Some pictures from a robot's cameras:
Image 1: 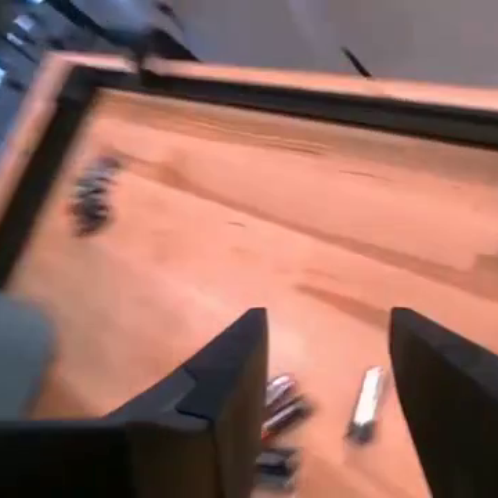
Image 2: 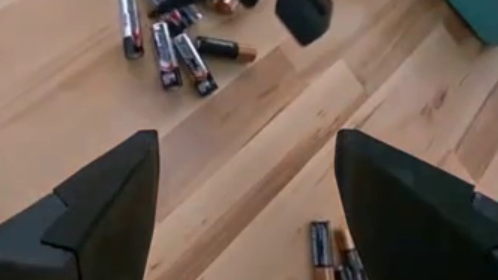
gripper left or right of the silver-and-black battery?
Right.
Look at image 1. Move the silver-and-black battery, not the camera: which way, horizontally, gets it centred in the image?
Left.
